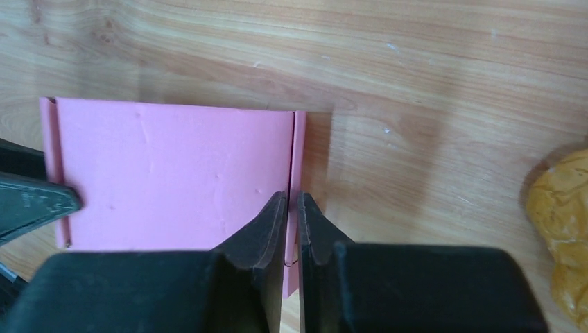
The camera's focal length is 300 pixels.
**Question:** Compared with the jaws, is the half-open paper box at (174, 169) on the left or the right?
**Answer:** left

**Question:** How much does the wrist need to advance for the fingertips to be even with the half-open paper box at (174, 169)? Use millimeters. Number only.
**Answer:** 12

